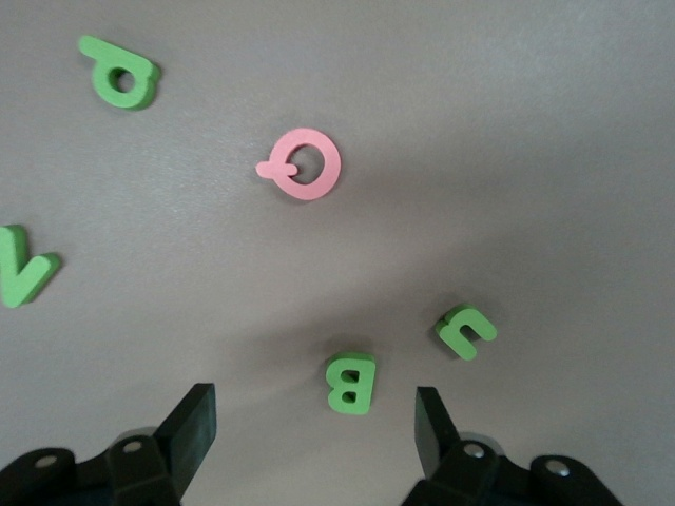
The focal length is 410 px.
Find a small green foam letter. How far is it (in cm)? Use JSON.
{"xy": [350, 373], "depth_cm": 21.8}
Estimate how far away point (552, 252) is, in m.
0.21
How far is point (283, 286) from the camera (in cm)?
20.7
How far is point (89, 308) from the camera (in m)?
0.20
